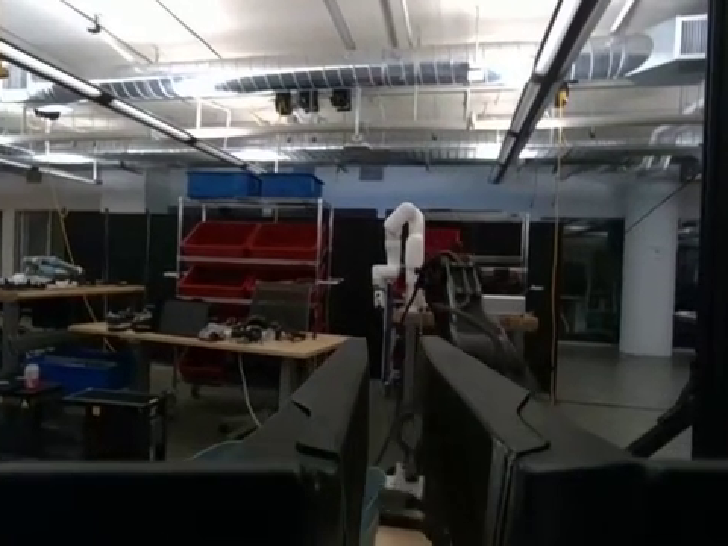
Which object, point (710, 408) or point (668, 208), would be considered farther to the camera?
point (668, 208)

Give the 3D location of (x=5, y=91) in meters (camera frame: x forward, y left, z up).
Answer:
(4.038, 3.066, 1.548)

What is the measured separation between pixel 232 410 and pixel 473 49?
3081 millimetres

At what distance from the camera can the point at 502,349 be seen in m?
0.567

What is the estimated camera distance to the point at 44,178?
5.089m

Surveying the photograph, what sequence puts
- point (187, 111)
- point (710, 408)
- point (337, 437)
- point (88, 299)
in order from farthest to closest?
1. point (187, 111)
2. point (88, 299)
3. point (710, 408)
4. point (337, 437)

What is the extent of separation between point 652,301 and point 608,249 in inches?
26.16

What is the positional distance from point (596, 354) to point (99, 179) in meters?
5.568

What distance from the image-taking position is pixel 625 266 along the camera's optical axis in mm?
5030

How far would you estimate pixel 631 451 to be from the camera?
70.7 cm

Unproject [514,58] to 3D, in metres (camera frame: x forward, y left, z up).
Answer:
(3.473, -1.050, 1.500)

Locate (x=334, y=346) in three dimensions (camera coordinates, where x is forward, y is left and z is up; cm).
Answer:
(289.9, 17.9, -43.5)

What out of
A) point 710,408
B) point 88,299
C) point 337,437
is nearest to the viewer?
point 337,437

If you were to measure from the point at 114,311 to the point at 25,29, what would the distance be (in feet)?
7.327

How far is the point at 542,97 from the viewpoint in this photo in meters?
2.926

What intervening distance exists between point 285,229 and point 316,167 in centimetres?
171.2

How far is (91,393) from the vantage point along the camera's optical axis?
244.2 cm

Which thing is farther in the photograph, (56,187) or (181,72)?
(56,187)

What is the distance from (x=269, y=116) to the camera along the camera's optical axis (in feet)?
15.697

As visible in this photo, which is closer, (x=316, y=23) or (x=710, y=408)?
(x=710, y=408)

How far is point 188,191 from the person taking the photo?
12.810 feet

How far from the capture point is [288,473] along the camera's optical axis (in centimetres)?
3.6

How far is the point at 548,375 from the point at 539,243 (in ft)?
3.779
